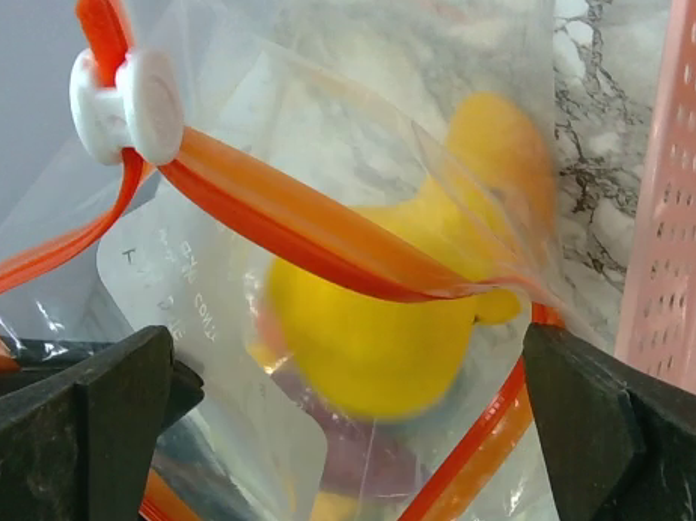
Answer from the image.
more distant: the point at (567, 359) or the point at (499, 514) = The point at (499, 514).
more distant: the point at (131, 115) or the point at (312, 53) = The point at (312, 53).
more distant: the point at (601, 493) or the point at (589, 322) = The point at (589, 322).
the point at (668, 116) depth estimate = 8.4 inches.
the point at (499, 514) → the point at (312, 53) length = 13.2 inches.
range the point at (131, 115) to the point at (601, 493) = 4.4 inches.
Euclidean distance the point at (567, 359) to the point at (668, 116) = 5.6 inches.
